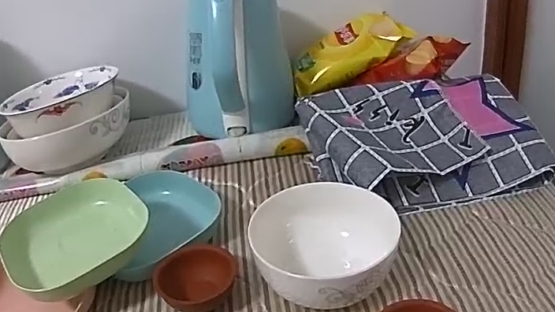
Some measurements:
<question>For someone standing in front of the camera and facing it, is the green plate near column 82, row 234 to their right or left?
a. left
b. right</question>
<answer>b</answer>
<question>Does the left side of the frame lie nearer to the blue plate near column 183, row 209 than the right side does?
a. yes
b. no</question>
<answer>a</answer>
